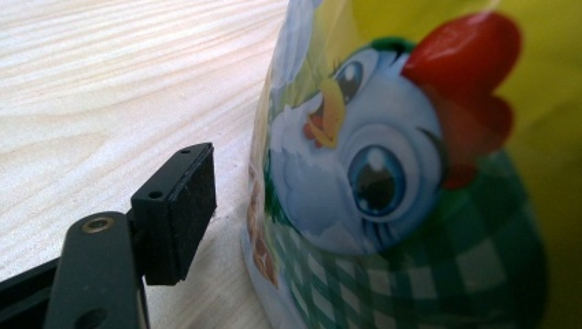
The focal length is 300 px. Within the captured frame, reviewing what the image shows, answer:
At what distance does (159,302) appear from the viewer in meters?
0.10

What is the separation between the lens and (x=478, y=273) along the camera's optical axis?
0.04m

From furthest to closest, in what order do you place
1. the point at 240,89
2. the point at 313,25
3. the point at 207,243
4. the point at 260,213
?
the point at 240,89, the point at 207,243, the point at 260,213, the point at 313,25

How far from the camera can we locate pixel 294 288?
0.251 ft

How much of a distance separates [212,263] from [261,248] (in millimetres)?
30

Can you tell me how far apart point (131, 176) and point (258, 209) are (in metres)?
0.06

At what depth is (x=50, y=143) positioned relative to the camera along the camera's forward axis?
117mm

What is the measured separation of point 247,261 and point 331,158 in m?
0.07

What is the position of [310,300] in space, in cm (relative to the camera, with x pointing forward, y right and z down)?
(7.2, 0.5, 3.3)

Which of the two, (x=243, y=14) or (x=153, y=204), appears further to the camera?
(x=243, y=14)

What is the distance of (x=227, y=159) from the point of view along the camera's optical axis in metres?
0.14

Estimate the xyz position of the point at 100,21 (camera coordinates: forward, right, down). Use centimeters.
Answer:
(16.4, -10.6, -8.0)

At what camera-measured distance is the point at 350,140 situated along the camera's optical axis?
0.06m

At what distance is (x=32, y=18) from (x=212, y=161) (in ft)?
0.47

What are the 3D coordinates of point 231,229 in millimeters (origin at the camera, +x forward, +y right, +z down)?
(119, -24, 26)

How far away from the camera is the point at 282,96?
7.6cm

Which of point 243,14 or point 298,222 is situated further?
point 243,14

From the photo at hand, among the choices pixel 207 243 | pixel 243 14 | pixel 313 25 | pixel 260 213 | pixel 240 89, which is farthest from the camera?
pixel 243 14

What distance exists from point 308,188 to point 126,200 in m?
0.08

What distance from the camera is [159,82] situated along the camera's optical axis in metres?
0.15

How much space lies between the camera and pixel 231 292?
106mm

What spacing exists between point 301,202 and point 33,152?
0.367 feet

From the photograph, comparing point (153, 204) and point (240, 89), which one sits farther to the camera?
point (240, 89)
